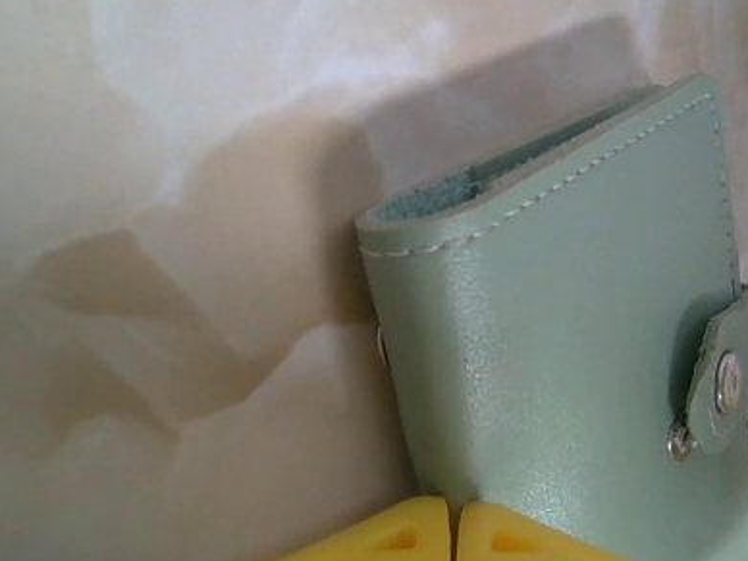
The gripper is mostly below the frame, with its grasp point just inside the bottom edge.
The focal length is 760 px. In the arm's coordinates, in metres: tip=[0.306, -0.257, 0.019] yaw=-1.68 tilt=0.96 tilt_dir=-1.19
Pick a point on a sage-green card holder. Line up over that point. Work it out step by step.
Sage-green card holder: at (565, 309)
Spot straight below the gripper: (408, 524)
Error right in the picture ≈ 0.011 m
Error up in the picture ≈ 0.028 m
Picture right, in the arm's axes = (cos(yaw), sin(yaw)) = (cos(-1.68), sin(-1.68)) = (-0.109, -0.994)
Picture up, in the arm's axes = (-sin(yaw), cos(yaw)) = (0.994, -0.109)
Move = error right × picture right + error up × picture up = 0.011 × (-0.109, -0.994) + 0.028 × (0.994, -0.109) = (0.027, -0.014) m
Target = tip + move = (0.306, -0.257) + (0.027, -0.014) = (0.333, -0.271) m
Distance to move = √(0.027² + (-0.014)²) = 0.030 m
Lined up before the move (within 0.02 m)? 0.030 ≥ 0.02, so no
